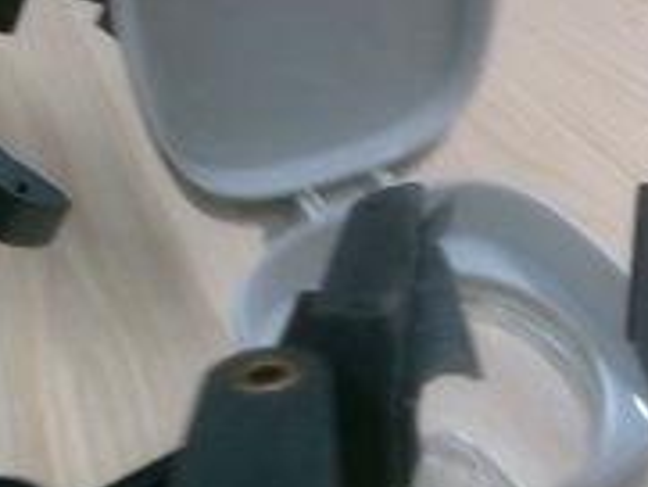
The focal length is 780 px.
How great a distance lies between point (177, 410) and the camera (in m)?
0.260

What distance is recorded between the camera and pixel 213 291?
0.969 feet

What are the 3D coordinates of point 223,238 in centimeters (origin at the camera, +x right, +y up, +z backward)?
(-3.8, 0.2, -31.7)

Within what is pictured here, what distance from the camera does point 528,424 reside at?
24.8 centimetres

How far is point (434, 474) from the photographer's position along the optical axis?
23.7 centimetres

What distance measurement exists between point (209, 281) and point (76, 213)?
0.066m

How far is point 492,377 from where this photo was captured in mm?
261

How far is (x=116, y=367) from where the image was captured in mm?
273

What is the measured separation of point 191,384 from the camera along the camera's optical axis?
0.267 metres

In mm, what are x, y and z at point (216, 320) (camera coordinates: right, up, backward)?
(-36, -27, -286)

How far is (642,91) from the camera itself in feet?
1.261

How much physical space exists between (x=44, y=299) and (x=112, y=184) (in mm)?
63

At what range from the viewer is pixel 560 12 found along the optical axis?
0.445 meters

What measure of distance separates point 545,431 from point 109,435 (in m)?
0.135

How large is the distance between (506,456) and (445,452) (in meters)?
0.019

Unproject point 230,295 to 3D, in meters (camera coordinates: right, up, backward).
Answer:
(-0.032, -0.018, -0.294)

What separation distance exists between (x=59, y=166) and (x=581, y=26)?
0.948 feet
